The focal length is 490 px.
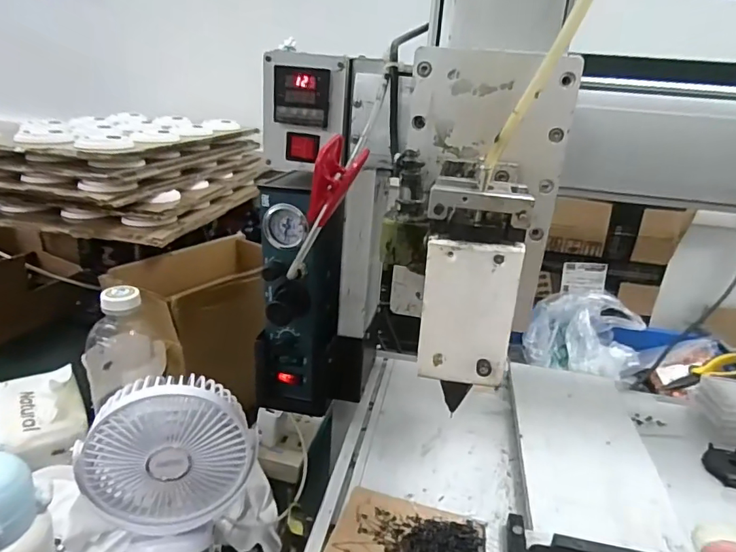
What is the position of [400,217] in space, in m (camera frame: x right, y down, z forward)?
(0.021, -0.039, 0.330)

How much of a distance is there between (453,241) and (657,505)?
0.997 feet

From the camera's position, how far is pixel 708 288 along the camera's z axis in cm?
95.2

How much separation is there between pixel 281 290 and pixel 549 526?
1.035 ft

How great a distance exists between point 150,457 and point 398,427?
0.793 feet

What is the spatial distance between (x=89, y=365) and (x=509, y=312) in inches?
20.08

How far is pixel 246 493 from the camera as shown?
0.577m

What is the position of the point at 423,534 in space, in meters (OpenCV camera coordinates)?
(0.043, 0.202, 0.385)

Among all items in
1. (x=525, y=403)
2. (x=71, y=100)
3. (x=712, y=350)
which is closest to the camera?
(x=525, y=403)

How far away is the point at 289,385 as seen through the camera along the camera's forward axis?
537 mm

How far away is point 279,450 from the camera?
64.5 cm

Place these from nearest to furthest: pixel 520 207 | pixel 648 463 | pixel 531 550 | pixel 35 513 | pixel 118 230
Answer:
pixel 520 207
pixel 531 550
pixel 35 513
pixel 648 463
pixel 118 230

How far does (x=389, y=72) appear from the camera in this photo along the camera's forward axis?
417 millimetres

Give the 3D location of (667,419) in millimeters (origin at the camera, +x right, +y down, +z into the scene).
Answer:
(335, 160, 551)

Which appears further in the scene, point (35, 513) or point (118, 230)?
point (118, 230)

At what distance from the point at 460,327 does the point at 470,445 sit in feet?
0.804

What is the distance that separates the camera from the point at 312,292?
1.656 ft

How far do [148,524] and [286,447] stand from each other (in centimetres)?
20.3

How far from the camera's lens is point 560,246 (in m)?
0.902

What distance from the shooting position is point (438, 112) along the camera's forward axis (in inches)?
13.65

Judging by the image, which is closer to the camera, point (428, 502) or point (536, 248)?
point (536, 248)

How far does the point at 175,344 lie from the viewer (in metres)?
0.609

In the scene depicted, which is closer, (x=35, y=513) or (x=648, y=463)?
(x=35, y=513)
